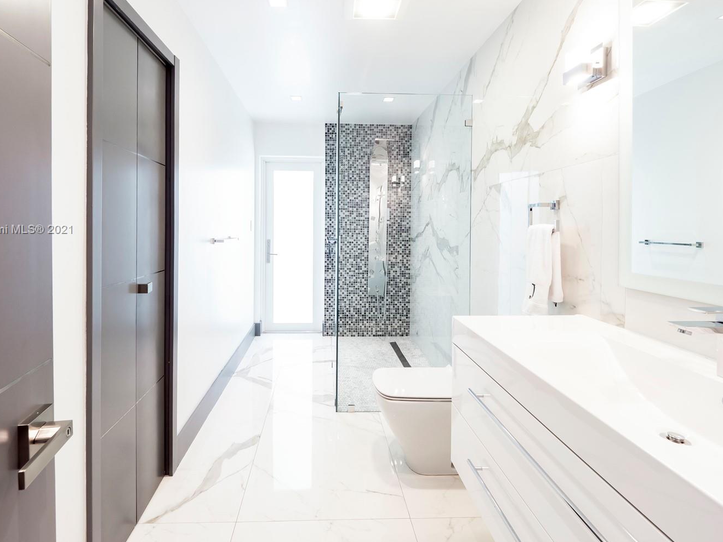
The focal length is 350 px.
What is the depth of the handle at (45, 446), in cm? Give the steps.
Edges: (72, 422), (18, 486)
Actual span ≈ 12.7 cm
Span in the image = √((72 − 18)² + (486 − 422)²) = 84 px
Distance = focal length × actual span ÷ span in the image = 350 × 12.7 ÷ 84 = 52.9 cm
